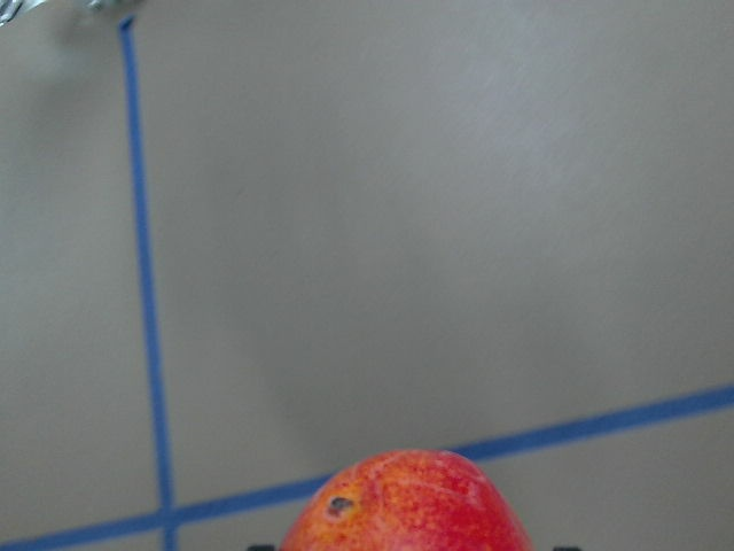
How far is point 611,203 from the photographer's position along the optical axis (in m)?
0.299

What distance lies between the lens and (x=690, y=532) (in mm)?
254

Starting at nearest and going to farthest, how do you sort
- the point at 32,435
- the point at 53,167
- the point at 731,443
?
1. the point at 731,443
2. the point at 32,435
3. the point at 53,167

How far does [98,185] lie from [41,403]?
142 millimetres

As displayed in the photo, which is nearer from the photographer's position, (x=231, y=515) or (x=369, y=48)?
(x=231, y=515)

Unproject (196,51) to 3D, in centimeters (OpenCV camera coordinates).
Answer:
(-11.9, -15.5, 36.8)

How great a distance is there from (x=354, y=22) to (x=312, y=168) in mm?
108

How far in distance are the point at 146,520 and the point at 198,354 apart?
0.307 feet

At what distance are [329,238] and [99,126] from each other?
186mm

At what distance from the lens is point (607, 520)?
260 mm

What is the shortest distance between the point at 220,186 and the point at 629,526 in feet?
0.973

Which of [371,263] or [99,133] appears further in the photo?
[99,133]

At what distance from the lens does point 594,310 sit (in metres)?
0.286

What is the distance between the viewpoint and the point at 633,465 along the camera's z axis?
265mm

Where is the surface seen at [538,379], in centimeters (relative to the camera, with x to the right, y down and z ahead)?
(9.1, 5.6, 28.1)

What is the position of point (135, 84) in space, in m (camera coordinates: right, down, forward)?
(-0.162, -0.132, 0.369)

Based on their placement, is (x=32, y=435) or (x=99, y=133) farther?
(x=99, y=133)

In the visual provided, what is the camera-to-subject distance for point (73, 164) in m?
0.359

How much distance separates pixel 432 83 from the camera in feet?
1.101

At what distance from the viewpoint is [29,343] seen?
0.328 m

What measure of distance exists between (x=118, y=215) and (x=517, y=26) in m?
0.284

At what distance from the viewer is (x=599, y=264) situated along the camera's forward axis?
292 mm

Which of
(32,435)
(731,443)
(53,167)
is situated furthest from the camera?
(53,167)
